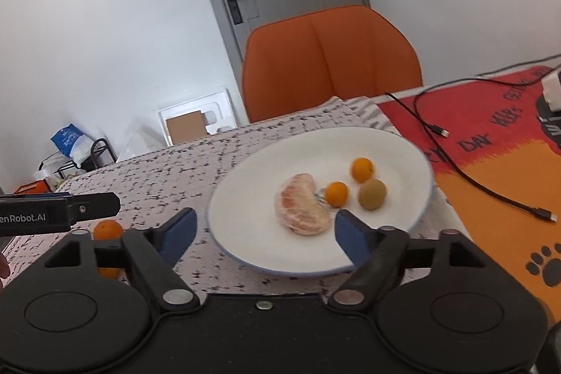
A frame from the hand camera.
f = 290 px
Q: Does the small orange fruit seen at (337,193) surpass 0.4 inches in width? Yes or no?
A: Yes
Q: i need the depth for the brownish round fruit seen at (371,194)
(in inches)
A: 9
